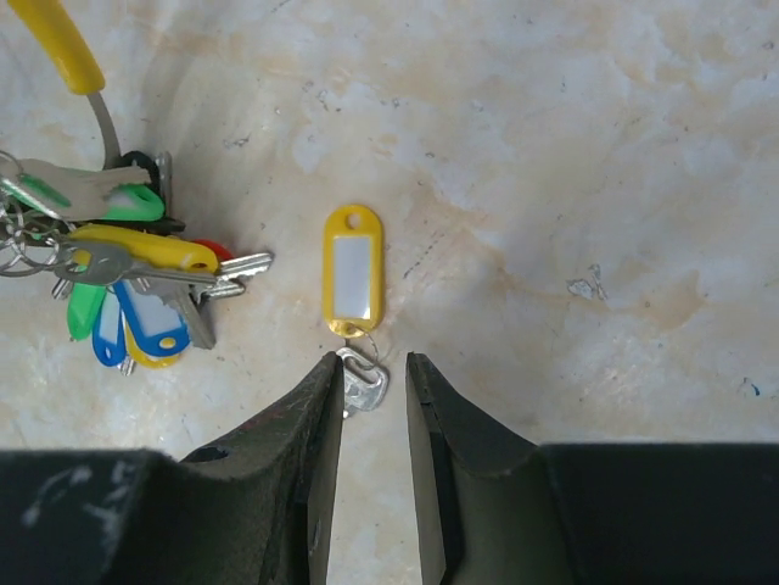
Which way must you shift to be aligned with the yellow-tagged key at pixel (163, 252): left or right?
Left.
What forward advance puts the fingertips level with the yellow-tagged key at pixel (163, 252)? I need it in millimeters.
~37 millimeters.
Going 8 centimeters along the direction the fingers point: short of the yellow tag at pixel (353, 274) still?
No.
